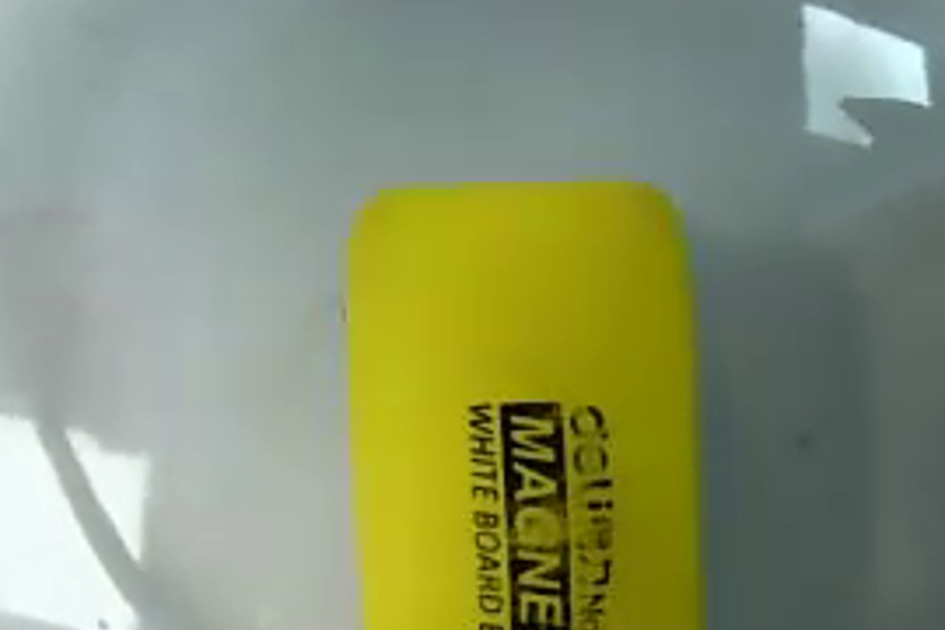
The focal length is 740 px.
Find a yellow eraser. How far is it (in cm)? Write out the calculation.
Position in the image: (523, 323)
Endpoints: (361, 547), (694, 537)
Size in pixels = √((694 - 361)² + (547 - 537)²) = 333 px
Actual size ≈ 4.2 cm
Depth = focal length · actual size / size in pixels = 740 · 4.2 / 333 = 9.3 cm
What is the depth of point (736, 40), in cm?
15.3
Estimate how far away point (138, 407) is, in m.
0.12
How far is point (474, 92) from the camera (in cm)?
14.1
